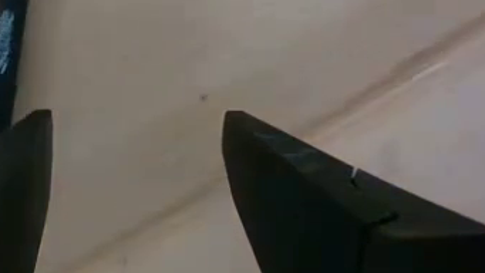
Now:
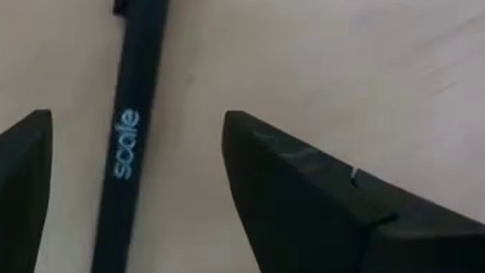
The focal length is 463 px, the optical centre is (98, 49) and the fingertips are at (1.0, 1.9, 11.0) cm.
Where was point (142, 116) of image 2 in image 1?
[17, 16]
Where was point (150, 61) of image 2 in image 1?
out of view
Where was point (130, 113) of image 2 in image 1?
[7, 12]
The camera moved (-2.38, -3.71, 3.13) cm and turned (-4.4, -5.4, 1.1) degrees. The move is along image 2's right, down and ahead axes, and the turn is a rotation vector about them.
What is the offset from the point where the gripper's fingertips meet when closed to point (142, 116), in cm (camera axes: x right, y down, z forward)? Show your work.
Same point in image 1: (17, 16)
Lens distortion: small
Without the rotation = (17, 16) rotated by (4.4, 5.4, -1.1) degrees = (60, -18)
Shift in y = -18 − 116 = -134 px
Pixels from centre = -18 − 49 = -67 px
Depth = (focal length × move down − pixels from centre × move ahead) ÷ shift = (463 × (-3.71) − (-67) × 3.13) ÷ (-134) = (-1717.73 − (-209.71)) ÷ (-134) = -1508.02 ÷ (-134) = 11.3 cm
Right of the camera = (x − centre x) × depth ÷ focal length = (142 − 98) × 11.3 ÷ 463 = 1.1 cm
Down from the camera = (y − centre y) × depth ÷ focal length = (116 − 49) × 11.3 ÷ 463 = 1.6 cm
From the fingertips = (right, down, depth) − fingertips = (1.1, 1.6, 11.3) − (1.0, 1.9, 11.0) = (0.1, -0.3, 0.3) cm
If I closed now, would that point be between the fingertips? yes
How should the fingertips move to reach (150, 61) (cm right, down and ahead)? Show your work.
Same point in image 1: out of view, so can't triangulate
Depth by eye ≈ 11.4 cm
Right of the camera = (x − centre x) × depth ÷ focal length = (150 − 98) × 11.4 ÷ 463 = 1.3 cm
Down from the camera = (y − centre y) × depth ÷ focal length = (61 − 49) × 11.4 ÷ 463 = 0.3 cm
From the fingertips = (right, down, depth) − fingertips = (1.3, 0.3, 11.4) − (1.0, 1.9, 11.0) = (0.3, -1.6, 0.4) cm
If I closed now, would that point be between the fingertips? maybe
